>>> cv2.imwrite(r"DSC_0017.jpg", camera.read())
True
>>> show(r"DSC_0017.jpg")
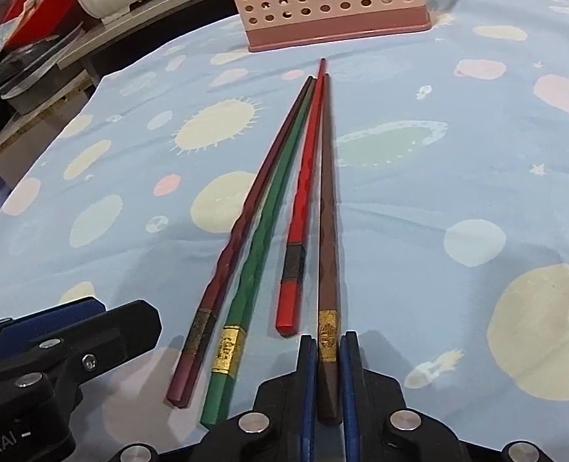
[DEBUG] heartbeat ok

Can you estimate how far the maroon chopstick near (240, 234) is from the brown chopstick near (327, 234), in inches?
1.6

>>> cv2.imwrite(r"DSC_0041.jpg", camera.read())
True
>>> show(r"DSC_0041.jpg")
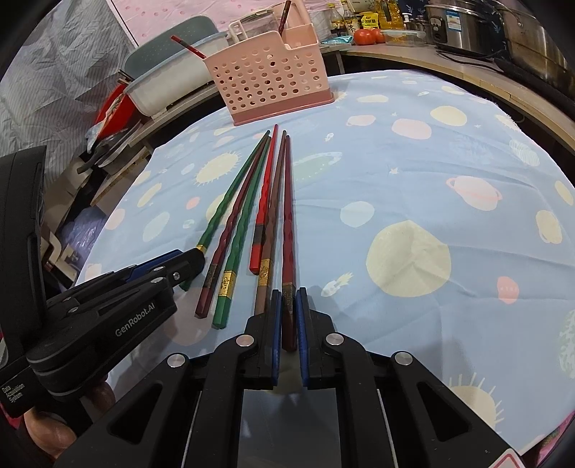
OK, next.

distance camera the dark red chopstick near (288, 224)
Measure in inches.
6.4

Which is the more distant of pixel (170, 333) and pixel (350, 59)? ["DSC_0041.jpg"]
pixel (350, 59)

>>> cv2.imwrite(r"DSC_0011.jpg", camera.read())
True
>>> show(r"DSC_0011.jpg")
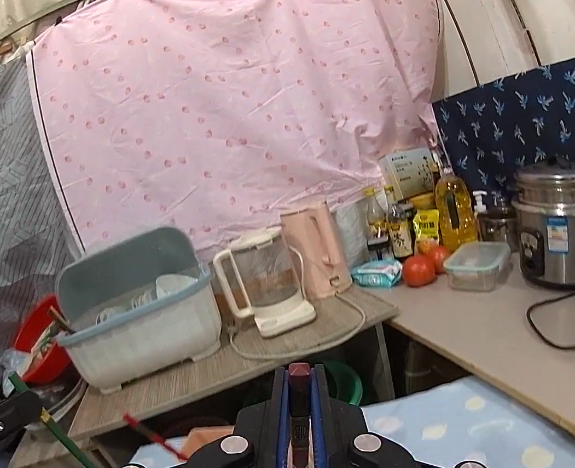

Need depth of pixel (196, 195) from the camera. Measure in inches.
37.2

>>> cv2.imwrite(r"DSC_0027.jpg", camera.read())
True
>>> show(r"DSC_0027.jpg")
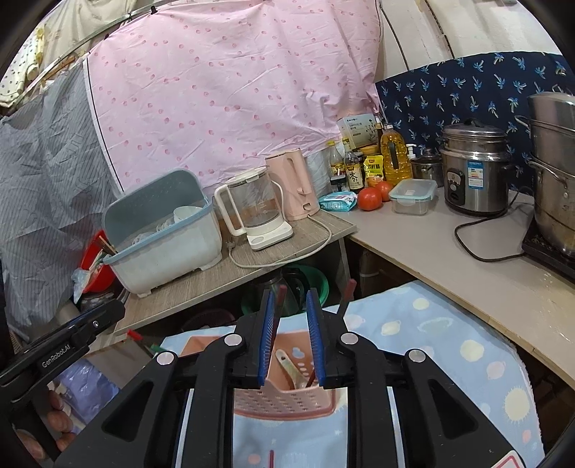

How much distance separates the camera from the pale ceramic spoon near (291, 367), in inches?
10.3

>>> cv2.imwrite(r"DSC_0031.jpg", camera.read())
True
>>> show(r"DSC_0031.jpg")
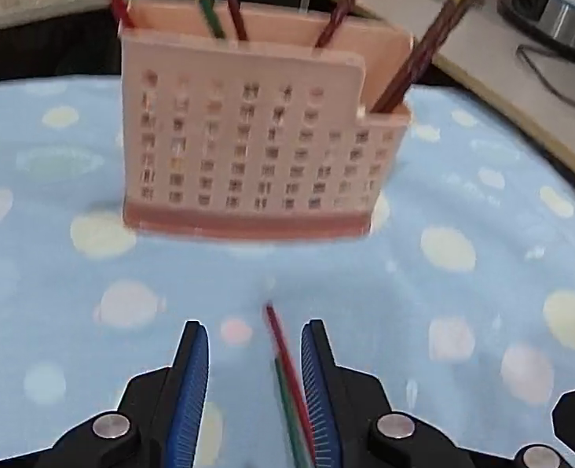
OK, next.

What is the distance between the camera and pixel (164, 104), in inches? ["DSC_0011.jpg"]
34.9

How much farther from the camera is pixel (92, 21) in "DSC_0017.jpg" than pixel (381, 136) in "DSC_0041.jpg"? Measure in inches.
21.5

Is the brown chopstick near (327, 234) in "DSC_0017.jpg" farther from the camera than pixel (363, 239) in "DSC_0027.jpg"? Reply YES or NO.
NO

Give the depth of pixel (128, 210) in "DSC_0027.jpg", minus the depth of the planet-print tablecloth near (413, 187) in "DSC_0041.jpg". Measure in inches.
19.9

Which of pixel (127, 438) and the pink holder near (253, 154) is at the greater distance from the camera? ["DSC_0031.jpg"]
pink holder near (253, 154)

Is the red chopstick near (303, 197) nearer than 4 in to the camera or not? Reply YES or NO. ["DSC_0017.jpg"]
NO

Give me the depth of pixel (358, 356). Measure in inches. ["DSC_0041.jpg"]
2.6

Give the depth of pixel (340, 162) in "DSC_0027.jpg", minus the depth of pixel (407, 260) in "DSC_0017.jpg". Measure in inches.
32.1

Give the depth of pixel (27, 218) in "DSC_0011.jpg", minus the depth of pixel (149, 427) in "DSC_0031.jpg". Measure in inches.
27.8

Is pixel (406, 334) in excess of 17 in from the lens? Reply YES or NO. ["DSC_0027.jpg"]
NO

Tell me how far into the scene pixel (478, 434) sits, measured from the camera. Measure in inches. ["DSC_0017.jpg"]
3.5

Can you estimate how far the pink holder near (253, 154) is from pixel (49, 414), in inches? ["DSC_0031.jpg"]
7.6

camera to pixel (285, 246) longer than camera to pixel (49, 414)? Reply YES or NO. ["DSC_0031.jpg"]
YES

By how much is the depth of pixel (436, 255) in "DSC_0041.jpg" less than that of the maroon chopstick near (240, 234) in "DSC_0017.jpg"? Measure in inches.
2.5

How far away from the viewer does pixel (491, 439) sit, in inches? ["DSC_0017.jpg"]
3.4

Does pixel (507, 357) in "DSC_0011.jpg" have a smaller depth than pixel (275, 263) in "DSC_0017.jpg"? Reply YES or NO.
NO

